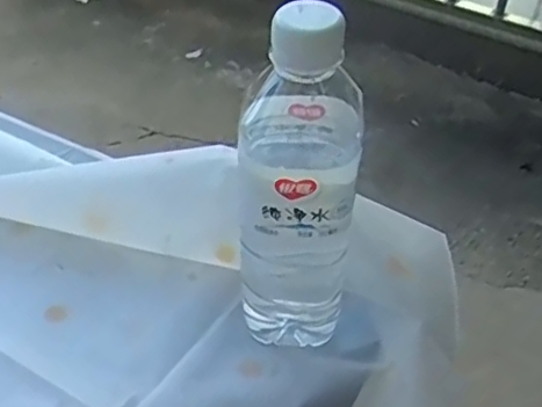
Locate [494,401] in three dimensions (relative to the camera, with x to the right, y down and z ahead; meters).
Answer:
(0.322, 0.286, 0.981)

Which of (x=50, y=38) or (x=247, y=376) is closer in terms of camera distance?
(x=247, y=376)

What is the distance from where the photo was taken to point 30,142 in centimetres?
57.0

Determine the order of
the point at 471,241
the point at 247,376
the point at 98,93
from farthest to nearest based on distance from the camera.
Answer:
the point at 98,93, the point at 471,241, the point at 247,376

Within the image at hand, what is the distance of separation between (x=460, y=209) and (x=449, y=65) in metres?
0.521

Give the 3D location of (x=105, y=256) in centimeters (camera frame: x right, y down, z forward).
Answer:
(-11.7, 3.8, 47.8)

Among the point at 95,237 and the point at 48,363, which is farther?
the point at 95,237

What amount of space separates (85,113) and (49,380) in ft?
3.820

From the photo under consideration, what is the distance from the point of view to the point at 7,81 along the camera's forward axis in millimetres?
1656

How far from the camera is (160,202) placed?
0.464 m

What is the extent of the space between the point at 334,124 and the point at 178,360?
0.556ft

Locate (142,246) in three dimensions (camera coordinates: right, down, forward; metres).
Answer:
(-0.091, 0.030, 0.478)

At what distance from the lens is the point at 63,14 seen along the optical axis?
2.005 meters

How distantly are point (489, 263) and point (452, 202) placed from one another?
25.1 centimetres

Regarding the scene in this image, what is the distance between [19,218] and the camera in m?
0.489

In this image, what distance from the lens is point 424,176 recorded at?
1490 millimetres

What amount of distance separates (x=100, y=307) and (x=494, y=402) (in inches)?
28.50

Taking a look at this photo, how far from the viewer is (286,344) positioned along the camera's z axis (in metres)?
0.428

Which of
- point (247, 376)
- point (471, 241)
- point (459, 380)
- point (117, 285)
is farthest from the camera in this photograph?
point (471, 241)

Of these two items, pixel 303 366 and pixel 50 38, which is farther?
pixel 50 38

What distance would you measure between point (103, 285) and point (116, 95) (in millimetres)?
1279

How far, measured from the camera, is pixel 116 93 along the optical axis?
1675 millimetres

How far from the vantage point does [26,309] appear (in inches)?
17.19
